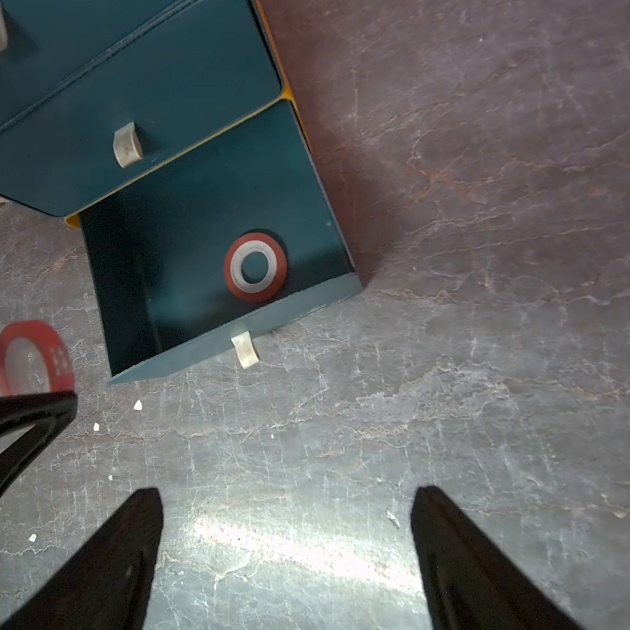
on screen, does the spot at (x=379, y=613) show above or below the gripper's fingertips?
below
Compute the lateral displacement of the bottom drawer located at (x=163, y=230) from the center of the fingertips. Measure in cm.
left 11.0
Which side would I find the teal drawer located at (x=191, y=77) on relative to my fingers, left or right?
left
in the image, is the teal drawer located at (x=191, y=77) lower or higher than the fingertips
higher
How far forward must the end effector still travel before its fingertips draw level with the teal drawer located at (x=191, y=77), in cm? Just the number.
15.9
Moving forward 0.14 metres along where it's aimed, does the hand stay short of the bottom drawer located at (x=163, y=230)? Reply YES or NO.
YES
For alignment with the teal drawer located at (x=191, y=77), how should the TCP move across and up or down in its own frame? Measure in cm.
left 5.0; up 10.6
